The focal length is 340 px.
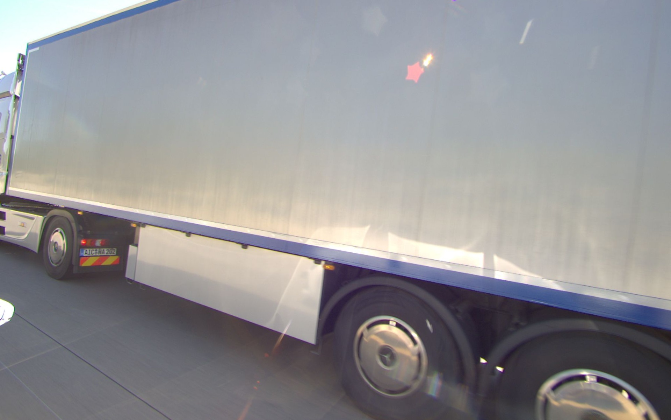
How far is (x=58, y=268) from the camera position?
20.5 ft

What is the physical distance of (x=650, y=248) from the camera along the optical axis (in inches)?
80.6

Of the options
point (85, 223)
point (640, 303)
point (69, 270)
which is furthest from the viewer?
point (69, 270)

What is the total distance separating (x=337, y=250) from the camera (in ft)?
9.27

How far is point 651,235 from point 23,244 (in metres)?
8.68

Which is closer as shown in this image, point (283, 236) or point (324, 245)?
point (324, 245)

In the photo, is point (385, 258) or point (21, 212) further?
point (21, 212)

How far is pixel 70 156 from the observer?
5.34 meters

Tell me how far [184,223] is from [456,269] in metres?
2.93

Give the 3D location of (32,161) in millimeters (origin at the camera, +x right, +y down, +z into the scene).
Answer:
(-5688, -1049, 6445)

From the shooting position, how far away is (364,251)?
2707 millimetres

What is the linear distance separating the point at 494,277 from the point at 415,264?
0.51 meters

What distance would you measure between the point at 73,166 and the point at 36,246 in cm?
178

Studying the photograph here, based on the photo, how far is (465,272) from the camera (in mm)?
2232

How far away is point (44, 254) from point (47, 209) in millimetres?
1617

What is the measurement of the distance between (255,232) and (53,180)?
4.49 metres

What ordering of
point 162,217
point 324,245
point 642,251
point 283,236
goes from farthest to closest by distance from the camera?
point 162,217 → point 283,236 → point 324,245 → point 642,251

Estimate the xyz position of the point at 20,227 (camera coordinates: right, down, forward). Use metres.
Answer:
(-5.74, 0.14, 6.25)

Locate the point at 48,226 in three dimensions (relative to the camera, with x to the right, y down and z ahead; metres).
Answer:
(-4.81, 0.11, 5.73)

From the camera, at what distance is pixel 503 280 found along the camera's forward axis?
2148 millimetres

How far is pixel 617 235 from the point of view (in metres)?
2.14

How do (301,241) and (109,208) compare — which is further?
(109,208)

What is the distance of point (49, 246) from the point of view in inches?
224
